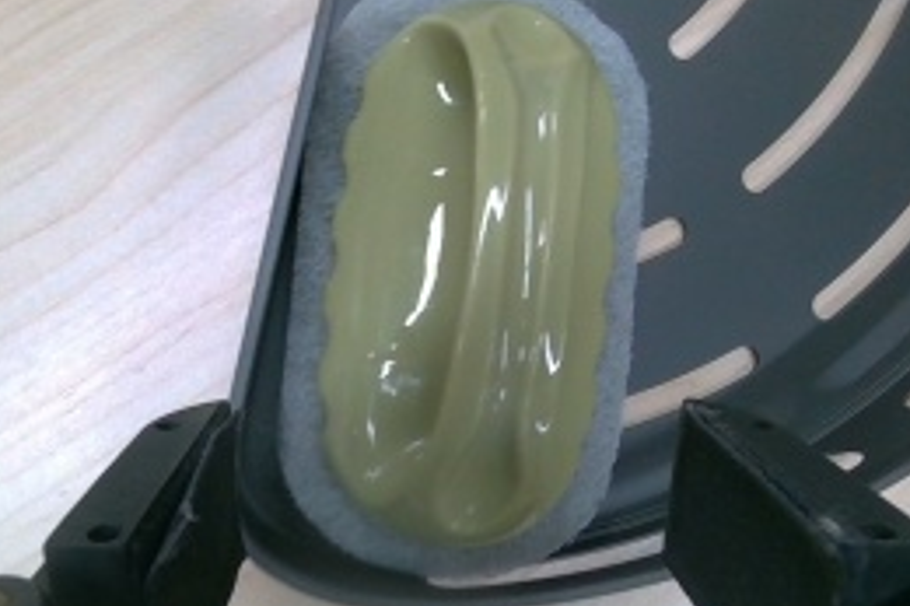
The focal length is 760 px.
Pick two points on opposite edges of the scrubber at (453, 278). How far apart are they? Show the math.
True span ≈ 7.8 cm
Edge pixels: (296, 265), (630, 294)
Span in the image = sqrt((630 - 296)^2 + (294 - 265)^2) = 335 px
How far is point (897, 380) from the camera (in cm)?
21.0
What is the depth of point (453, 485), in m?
0.15
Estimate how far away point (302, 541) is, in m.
0.17
